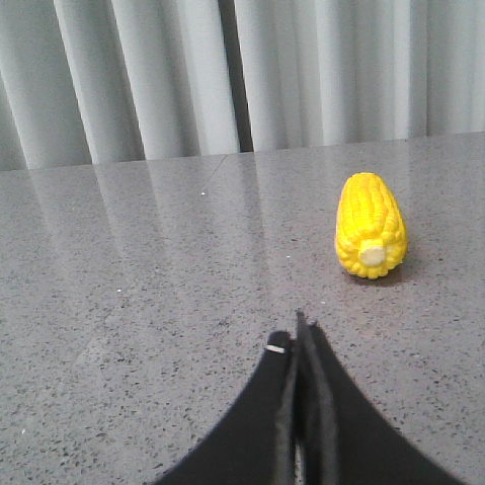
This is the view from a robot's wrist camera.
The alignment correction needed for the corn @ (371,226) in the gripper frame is 50 millimetres to the right and 44 millimetres down.
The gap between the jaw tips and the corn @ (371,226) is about 228 millimetres.
